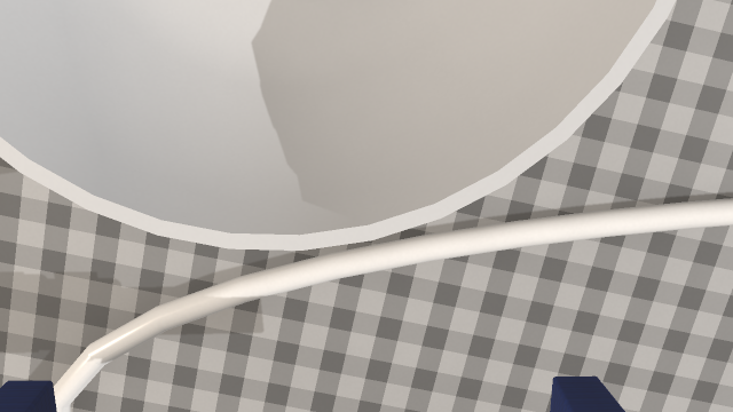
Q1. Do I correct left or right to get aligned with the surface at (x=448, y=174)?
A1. right

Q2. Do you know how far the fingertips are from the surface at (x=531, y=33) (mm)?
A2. 84 millimeters

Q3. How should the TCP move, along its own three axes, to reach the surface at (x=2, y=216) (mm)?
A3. left: 75 millimeters; up: 24 millimeters; forward: 45 millimeters

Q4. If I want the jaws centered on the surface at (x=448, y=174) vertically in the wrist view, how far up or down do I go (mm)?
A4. up: 44 millimeters

